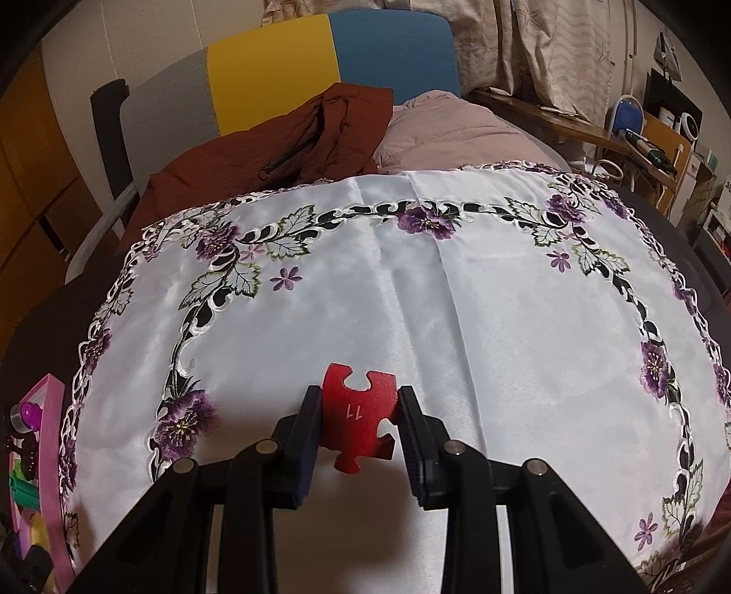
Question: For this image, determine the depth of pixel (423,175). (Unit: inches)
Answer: 13.1 in

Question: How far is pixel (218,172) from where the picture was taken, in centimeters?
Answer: 51.0 cm

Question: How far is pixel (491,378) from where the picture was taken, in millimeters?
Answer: 171 mm

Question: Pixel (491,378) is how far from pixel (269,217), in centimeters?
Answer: 28.6 cm

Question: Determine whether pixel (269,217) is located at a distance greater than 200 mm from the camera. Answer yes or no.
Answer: yes

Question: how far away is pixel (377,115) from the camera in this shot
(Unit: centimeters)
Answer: 48.2 cm

